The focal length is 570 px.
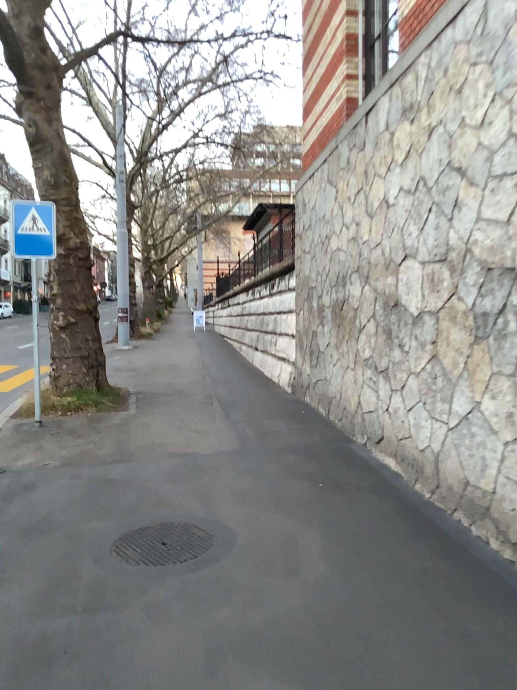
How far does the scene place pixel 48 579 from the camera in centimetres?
331

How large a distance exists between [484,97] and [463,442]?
7.52 ft

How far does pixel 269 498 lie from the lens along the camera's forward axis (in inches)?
179

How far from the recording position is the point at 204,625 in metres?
2.80

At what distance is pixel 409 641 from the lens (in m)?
2.62

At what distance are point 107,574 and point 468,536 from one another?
228 cm

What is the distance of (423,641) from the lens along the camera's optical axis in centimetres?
261

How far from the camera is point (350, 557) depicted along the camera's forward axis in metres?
3.47

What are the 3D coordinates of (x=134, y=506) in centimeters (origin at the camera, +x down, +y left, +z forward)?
(131, 95, 441)

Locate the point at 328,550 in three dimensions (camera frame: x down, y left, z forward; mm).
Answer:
(1341, -450, 3596)

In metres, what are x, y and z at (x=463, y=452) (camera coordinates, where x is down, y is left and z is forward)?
(0.81, -1.45, 4.00)

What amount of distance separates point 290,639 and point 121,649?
0.79 metres

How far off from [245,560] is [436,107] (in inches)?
140

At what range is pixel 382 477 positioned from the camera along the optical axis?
16.4 feet

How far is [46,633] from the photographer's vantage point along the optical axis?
277cm

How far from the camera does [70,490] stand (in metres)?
4.78
